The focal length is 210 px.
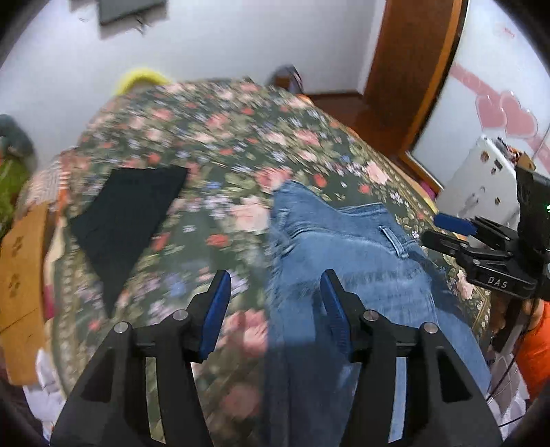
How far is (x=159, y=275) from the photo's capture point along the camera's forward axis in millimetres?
198

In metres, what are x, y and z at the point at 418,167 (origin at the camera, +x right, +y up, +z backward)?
(0.982, 0.368, -1.168)

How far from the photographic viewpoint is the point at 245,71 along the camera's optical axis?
124.3cm

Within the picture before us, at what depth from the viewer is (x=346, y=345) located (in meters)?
0.070

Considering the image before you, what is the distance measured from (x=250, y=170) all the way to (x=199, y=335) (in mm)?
282

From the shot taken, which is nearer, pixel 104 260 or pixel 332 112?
pixel 104 260

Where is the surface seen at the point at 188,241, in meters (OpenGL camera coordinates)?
(-0.099, -0.023, -0.226)

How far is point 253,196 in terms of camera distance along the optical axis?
0.279 meters

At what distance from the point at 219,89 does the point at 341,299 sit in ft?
2.070

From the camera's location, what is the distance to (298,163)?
34.5 cm

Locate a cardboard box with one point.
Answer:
[21,275]

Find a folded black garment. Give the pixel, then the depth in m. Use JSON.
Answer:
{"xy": [127, 213], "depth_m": 0.303}

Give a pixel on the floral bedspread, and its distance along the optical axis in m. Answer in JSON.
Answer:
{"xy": [220, 165], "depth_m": 0.308}

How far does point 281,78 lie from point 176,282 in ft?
3.134

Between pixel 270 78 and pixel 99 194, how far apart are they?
154.4cm

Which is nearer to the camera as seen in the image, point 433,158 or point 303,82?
point 433,158

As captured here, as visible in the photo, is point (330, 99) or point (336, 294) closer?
point (336, 294)

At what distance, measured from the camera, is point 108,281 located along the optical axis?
0.745 feet

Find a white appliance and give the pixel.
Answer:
(481, 186)

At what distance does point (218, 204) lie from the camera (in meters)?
0.258

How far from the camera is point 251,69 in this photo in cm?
125.0

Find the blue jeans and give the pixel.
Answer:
[347, 261]
